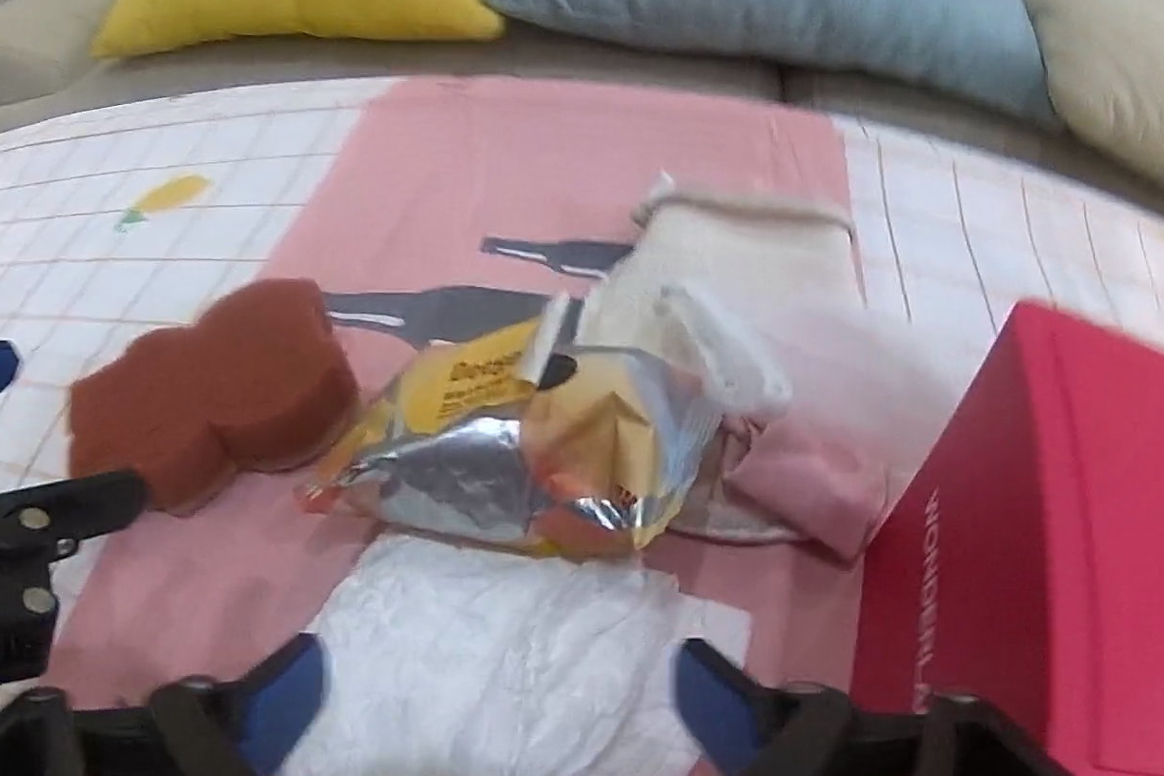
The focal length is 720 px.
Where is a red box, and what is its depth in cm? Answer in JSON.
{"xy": [1076, 558], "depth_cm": 9.6}
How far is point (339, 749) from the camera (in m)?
0.182
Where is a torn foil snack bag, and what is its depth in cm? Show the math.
Location: (504, 437)
Opposite edges: (494, 544), (539, 318)
Apparent span = √((539 − 494)² + (544 − 318)²) = 230 px
Actual span ≈ 6.7 cm
Distance = focal length × actual span ÷ apparent span = 720 × 6.7 ÷ 230 = 21.0 cm
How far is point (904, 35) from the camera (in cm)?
36.0
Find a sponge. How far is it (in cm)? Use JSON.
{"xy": [255, 385], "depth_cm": 24.4}
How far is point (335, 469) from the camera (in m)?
0.215
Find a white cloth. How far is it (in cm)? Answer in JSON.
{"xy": [489, 682], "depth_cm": 19.8}
